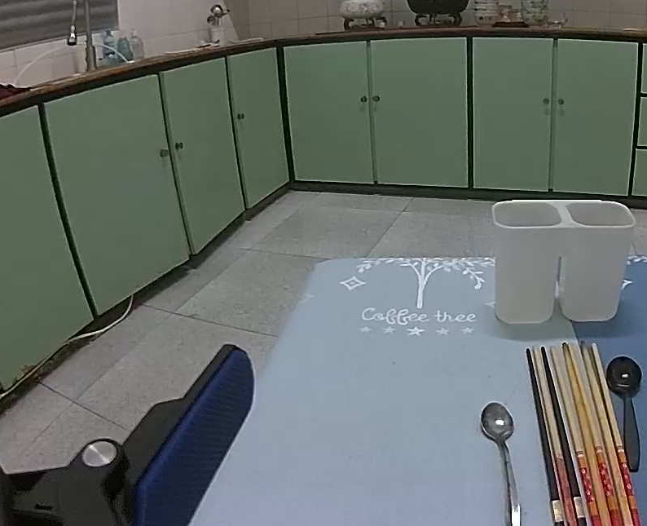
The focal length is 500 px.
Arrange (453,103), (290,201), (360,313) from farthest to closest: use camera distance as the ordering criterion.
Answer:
(290,201)
(453,103)
(360,313)

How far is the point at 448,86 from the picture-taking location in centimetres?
201.6

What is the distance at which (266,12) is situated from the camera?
2772 millimetres

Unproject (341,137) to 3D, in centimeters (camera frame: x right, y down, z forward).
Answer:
(7.5, -60.1, 236.2)

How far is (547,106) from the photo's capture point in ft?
6.11

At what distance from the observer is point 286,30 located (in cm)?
277.1

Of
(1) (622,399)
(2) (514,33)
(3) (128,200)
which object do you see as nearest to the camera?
(1) (622,399)

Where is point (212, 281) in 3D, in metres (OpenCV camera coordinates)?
(-0.412, 0.074, 1.810)

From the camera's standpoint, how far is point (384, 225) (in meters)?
2.08

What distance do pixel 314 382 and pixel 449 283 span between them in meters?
0.23

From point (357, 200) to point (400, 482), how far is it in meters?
2.07

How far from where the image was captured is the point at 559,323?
0.51 meters

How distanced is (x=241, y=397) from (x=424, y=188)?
227.2 centimetres

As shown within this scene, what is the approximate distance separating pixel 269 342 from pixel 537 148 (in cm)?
139.8

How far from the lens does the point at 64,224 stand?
4.573 feet

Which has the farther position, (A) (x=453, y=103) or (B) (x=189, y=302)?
(A) (x=453, y=103)

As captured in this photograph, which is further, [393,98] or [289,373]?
[393,98]

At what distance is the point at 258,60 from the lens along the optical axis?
2168 millimetres

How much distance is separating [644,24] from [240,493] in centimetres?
260.9

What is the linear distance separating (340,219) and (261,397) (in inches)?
69.02

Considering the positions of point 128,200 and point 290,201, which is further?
point 290,201

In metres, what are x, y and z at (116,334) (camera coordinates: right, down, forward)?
(-0.698, 0.247, 1.551)

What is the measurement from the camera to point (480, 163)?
6.941 ft
